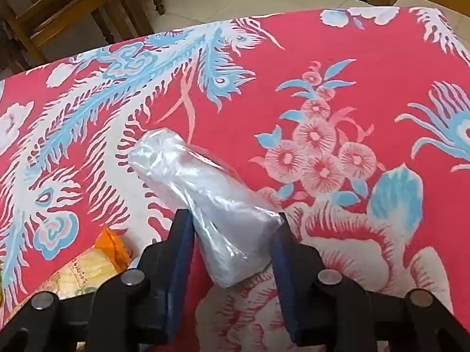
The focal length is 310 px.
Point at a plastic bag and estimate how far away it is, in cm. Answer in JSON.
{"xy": [235, 221], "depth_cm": 11.1}
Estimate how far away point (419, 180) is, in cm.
12.9
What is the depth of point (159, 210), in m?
0.15
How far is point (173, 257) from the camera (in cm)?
8.9
